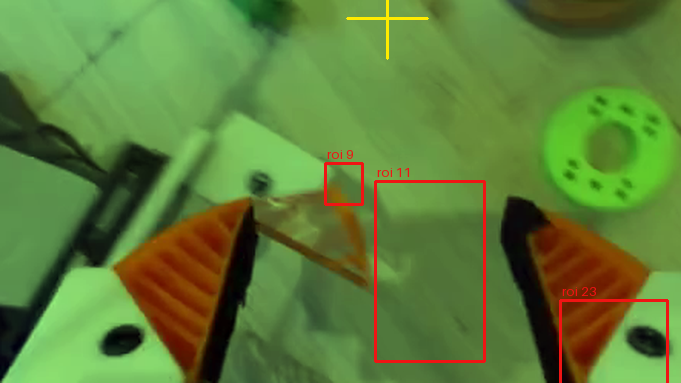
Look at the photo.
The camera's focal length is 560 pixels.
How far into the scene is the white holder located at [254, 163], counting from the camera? Approximately 25.3 cm
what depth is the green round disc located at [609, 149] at Approximately 39.2 cm
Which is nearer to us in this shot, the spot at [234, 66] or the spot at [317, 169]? The spot at [317, 169]
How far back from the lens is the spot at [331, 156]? Approximately 42.6 cm
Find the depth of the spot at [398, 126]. Approximately 42.0 cm
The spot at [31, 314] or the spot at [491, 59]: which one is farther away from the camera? The spot at [491, 59]
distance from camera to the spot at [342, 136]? Approximately 42.6 cm
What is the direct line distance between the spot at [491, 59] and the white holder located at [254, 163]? Approximately 23.5 cm
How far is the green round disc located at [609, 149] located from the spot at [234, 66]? Approximately 28.5 cm
